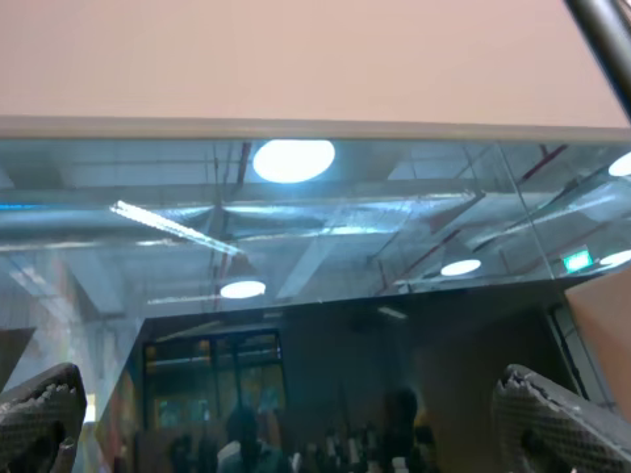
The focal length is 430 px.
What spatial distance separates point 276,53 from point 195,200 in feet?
5.780

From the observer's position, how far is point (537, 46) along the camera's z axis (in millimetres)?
877

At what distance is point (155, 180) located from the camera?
85.75 inches

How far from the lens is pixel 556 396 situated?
3.12 inches

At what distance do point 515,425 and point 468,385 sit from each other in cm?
104.5

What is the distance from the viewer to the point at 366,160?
260.9 cm

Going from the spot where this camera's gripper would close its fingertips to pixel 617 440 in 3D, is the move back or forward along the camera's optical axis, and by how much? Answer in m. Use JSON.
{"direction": "back", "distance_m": 0.030}

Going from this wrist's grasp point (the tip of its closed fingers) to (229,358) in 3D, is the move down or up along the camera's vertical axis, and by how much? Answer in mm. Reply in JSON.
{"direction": "down", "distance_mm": 226}

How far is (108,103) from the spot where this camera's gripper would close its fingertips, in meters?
0.604

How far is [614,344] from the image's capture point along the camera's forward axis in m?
1.057

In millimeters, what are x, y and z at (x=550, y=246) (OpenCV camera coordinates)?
(1767, 75, 3342)

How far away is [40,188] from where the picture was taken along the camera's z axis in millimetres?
1932

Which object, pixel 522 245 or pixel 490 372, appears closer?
pixel 490 372

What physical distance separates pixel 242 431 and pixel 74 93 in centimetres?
68.6

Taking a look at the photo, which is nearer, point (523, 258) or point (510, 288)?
point (510, 288)

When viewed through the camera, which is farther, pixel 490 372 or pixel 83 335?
pixel 490 372

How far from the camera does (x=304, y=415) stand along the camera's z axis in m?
0.902

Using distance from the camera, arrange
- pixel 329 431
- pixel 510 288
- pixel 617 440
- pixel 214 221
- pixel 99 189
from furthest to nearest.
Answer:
pixel 214 221, pixel 99 189, pixel 510 288, pixel 329 431, pixel 617 440

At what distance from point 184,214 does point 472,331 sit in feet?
5.936

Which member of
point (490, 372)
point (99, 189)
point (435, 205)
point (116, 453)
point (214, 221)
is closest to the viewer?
point (116, 453)

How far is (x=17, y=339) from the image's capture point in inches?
31.30

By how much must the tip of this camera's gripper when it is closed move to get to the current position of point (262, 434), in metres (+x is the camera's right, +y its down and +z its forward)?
(-0.102, 0.371, 0.769)

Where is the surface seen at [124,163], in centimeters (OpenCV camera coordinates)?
(-91.6, -34.9, 198.0)

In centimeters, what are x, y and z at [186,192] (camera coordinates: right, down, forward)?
(-70.9, -24.0, 229.0)

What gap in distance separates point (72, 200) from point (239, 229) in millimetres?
1011

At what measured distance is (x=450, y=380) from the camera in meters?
1.025

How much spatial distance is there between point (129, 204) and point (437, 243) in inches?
92.77
